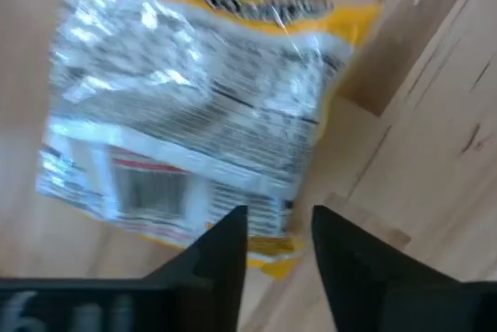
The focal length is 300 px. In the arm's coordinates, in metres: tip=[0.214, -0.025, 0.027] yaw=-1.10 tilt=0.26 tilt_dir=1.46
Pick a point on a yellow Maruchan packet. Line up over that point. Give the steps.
Yellow Maruchan packet: at (194, 81)
Where the gripper would land: (285, 218)
Gap right in the picture ≈ -0.030 m
Gap up in the picture ≈ 0.049 m
Picture right, in the arm's axes = (cos(yaw), sin(yaw)) = (cos(-1.10), sin(-1.10)) = (0.454, -0.891)
Picture up, in the arm's axes = (-sin(yaw), cos(yaw)) = (0.891, 0.454)
Move = gap right × picture right + gap up × picture up = -0.030 × (0.454, -0.891) + 0.049 × (0.891, 0.454) = (0.030, 0.049) m
New position = tip + move = (0.214, -0.025) + (0.030, 0.049) = (0.244, 0.024) m
Length of the move = √(0.030² + 0.049²) = 0.057 m
Lined up already (within 0.02 m)? 0.057 ≥ 0.02, so no
